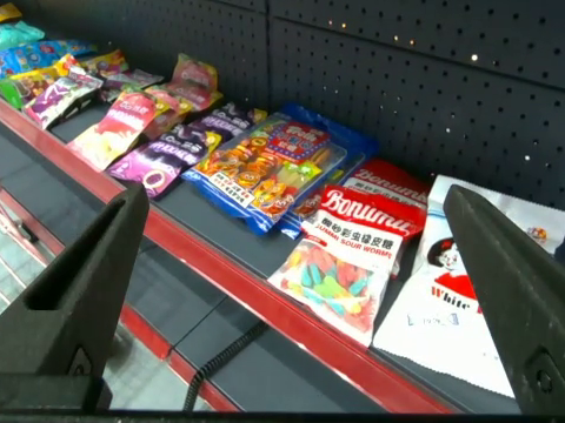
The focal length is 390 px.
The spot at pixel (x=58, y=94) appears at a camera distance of 70.4 centimetres.
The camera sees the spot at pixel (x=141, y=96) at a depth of 66.1 centimetres.
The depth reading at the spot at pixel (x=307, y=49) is 58.1 centimetres.
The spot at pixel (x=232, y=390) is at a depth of 75.8 centimetres.
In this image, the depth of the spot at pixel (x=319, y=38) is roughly 55.8 centimetres.
